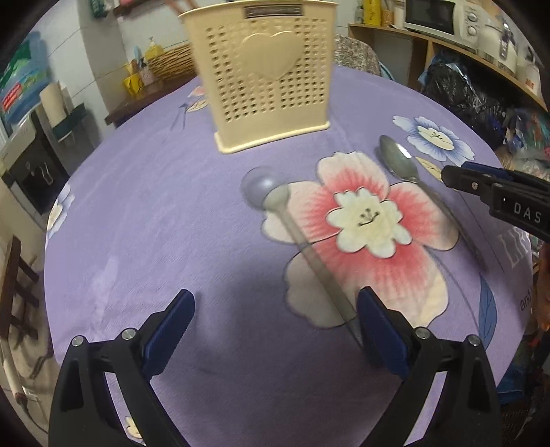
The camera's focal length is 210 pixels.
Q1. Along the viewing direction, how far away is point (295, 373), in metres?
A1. 0.093 metres.

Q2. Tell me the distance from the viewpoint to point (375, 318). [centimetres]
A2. 8.6 centimetres.

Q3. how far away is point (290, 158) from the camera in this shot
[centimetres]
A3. 19.4 centimetres.

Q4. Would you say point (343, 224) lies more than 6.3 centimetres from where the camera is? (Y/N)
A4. Y.

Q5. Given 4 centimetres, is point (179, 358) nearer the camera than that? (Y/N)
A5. N.

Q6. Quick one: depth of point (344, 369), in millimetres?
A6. 92 millimetres.

